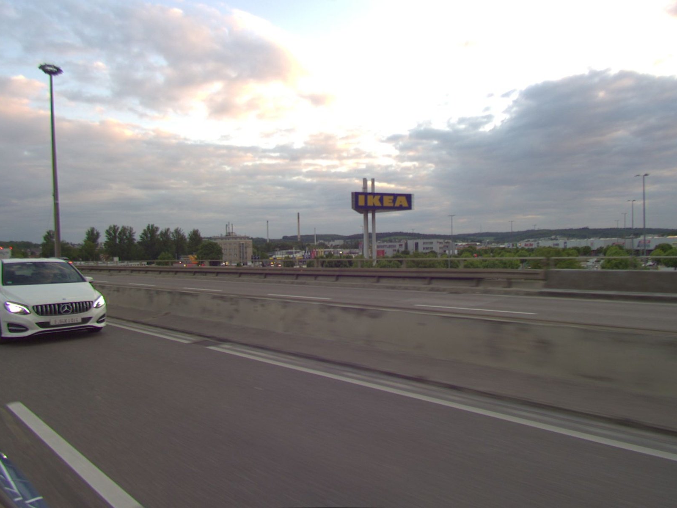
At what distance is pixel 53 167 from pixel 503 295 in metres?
75.8

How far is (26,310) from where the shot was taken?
8.58 m

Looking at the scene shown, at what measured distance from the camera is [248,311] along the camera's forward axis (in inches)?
323

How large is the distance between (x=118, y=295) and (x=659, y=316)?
13.4 meters

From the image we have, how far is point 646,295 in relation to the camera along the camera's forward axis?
37.1 ft

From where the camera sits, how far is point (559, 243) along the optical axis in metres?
40.2

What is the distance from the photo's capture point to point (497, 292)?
13792mm

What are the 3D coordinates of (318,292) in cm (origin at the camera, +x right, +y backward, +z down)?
(-74, -1550, 138)

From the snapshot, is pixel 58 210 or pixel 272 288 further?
pixel 58 210

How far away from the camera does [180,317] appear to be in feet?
31.6

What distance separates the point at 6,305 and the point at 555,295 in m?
13.9

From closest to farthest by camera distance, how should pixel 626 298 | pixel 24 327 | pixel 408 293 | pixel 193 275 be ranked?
pixel 24 327, pixel 626 298, pixel 408 293, pixel 193 275

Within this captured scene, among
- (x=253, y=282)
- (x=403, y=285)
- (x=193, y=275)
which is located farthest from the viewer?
(x=193, y=275)

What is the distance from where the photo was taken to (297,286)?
61.6 feet

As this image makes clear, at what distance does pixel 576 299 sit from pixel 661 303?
182 cm

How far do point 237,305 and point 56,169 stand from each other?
74.7m

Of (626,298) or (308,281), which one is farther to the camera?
(308,281)

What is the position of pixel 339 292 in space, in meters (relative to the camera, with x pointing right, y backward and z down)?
(0.06, -15.34, 1.37)

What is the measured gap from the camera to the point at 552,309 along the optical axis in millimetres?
9604

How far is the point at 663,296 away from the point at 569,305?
120 inches

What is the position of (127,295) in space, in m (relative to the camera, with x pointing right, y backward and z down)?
(-6.01, -12.00, 1.15)

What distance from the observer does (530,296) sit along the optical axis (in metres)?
12.7

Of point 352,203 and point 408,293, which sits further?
point 352,203
